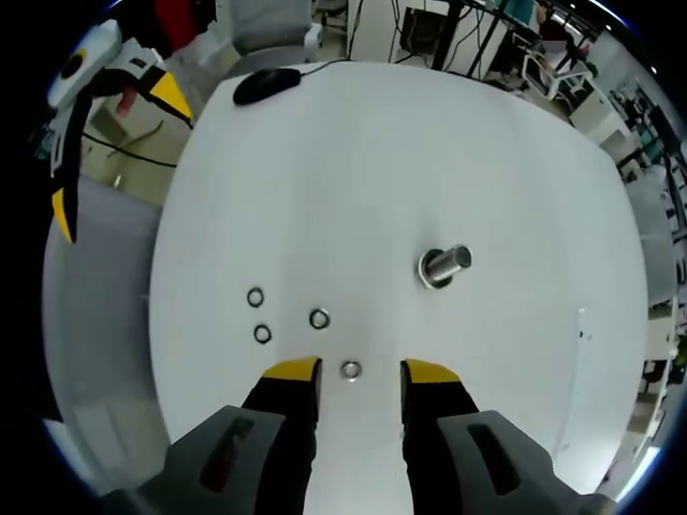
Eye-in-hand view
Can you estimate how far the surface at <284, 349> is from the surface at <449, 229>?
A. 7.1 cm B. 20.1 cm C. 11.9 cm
B
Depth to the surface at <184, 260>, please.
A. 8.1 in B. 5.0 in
A
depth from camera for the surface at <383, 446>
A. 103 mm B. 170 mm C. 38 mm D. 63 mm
B
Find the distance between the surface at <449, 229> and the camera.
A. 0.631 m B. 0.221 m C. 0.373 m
B
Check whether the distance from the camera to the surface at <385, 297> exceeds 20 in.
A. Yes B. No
B
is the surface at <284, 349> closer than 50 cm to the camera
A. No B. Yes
B
